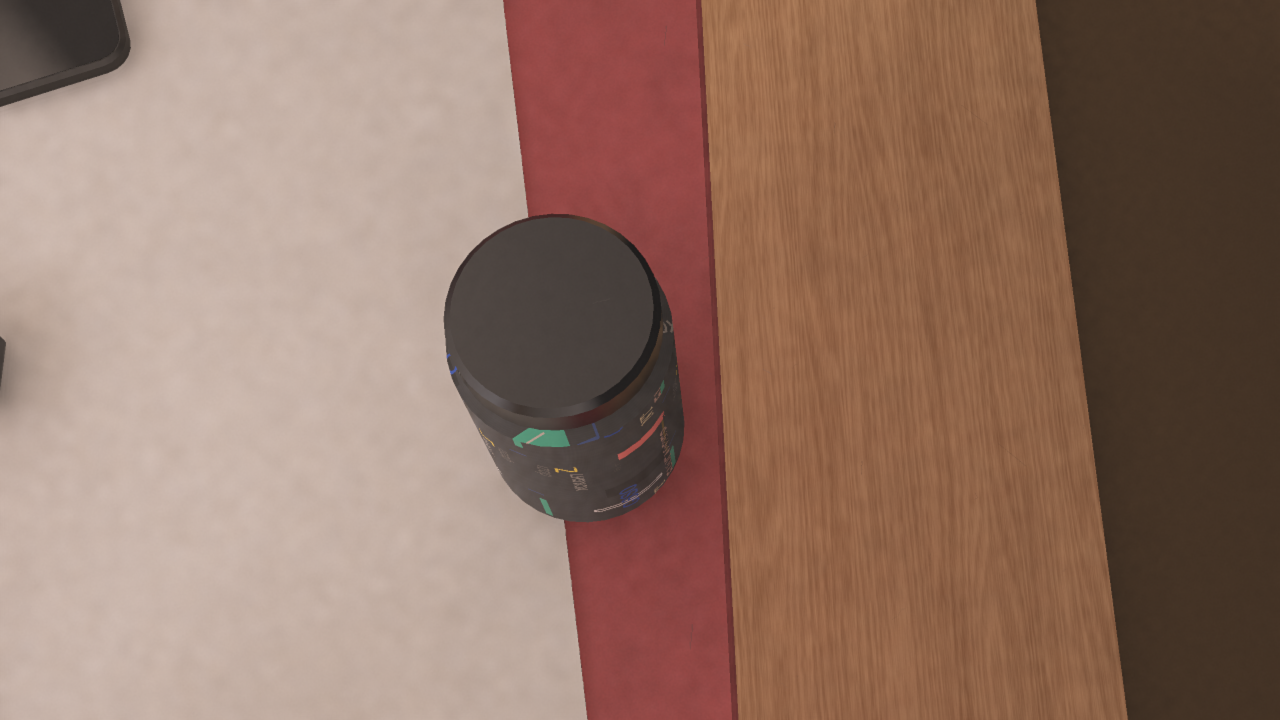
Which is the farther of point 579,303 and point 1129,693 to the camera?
point 1129,693

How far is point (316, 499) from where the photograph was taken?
0.55m

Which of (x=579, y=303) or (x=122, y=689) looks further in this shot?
(x=122, y=689)

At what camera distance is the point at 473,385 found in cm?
43.9

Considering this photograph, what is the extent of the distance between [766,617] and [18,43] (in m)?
0.75

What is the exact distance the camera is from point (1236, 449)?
2.937ft

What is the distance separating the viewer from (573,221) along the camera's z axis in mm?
452

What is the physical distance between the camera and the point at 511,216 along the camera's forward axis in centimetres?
57.4

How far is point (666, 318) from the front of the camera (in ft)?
1.51

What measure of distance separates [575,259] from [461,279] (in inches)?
1.22

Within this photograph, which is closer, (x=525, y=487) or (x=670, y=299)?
(x=525, y=487)

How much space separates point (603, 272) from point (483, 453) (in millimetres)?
121

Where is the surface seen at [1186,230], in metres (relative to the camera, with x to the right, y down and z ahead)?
(0.316, -0.075, 0.968)

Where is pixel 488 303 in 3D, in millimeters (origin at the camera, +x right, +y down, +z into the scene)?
(-40, -15, 445)

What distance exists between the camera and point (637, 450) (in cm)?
48.0

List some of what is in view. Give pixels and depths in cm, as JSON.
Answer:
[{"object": "jar", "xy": [567, 365], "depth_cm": 43.8}]

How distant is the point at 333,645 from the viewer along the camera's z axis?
0.53 metres

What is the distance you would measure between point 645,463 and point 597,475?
0.02m
